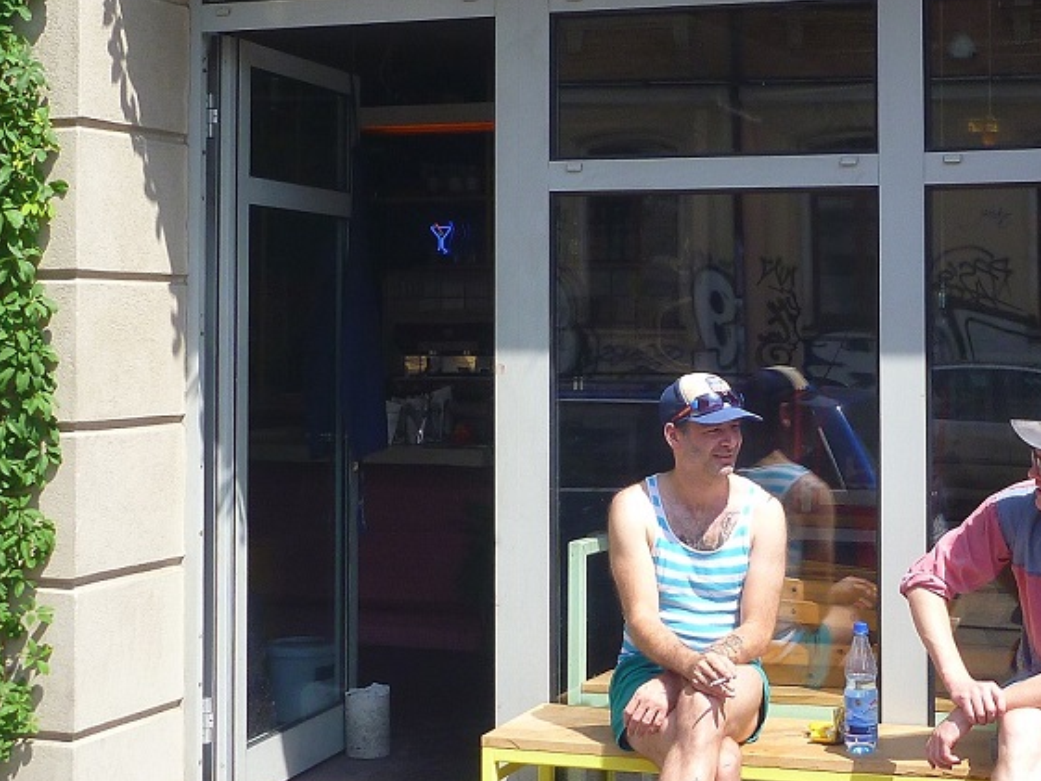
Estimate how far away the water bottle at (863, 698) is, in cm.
454.3
